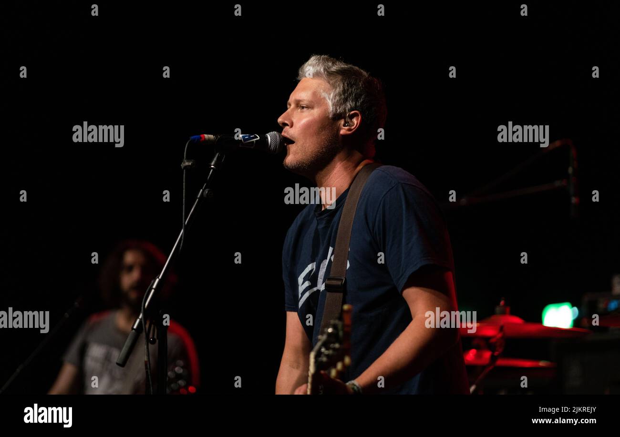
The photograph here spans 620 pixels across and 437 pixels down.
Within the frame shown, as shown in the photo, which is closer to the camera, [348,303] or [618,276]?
[348,303]

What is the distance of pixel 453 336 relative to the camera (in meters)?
2.38

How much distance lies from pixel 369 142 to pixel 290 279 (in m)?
0.77

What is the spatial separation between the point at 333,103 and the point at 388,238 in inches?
35.6

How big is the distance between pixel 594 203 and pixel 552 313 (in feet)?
4.15

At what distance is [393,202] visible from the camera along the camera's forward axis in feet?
8.43

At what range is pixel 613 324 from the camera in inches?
150

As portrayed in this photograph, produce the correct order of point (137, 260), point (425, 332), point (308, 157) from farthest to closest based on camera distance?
point (137, 260)
point (308, 157)
point (425, 332)

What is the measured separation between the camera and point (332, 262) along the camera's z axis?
2.75 meters

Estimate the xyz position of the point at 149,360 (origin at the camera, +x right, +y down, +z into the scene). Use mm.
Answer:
(-627, 553, 2584)

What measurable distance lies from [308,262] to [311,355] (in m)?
0.95

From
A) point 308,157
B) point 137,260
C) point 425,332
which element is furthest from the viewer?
point 137,260

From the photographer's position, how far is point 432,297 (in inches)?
93.0

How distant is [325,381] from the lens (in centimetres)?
204

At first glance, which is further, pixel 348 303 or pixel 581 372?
pixel 581 372

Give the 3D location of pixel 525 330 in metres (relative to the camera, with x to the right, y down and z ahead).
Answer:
(1.33, 0.69, 4.09)

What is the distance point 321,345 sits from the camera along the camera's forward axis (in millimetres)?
2027

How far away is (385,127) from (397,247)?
127 inches

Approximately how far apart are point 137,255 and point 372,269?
284 centimetres

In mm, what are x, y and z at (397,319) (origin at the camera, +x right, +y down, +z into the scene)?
(337, 386, 2545)

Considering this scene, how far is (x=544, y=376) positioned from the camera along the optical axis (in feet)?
16.9

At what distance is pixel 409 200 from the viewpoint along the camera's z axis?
255 cm

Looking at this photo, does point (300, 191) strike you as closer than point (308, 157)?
No
